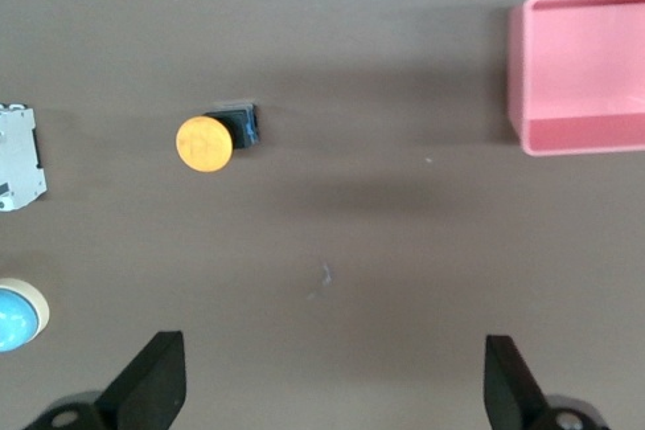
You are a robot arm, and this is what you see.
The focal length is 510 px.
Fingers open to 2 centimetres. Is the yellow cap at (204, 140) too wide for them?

yes

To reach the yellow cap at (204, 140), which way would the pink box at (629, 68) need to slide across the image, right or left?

left

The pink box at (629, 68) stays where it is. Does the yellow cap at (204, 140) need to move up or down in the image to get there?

up

